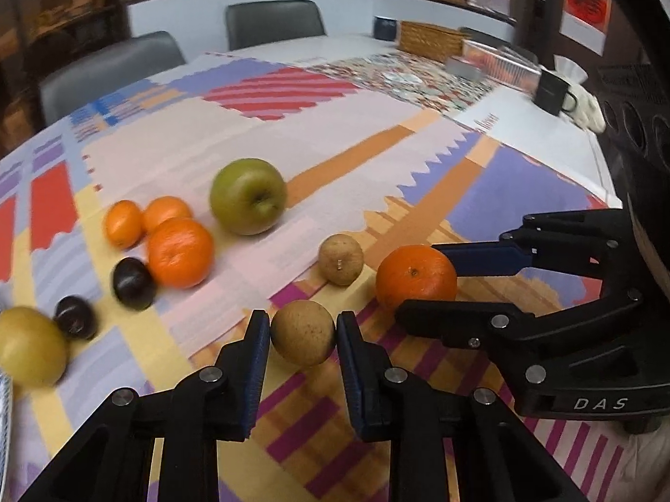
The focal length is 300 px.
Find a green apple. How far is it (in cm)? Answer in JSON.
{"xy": [248, 196], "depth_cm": 16.6}
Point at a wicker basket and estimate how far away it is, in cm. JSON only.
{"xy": [439, 43], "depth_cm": 59.4}
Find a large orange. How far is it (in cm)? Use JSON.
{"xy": [417, 272], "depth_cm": 12.9}
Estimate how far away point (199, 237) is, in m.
0.152
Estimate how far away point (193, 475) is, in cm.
4.3
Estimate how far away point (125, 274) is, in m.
0.143
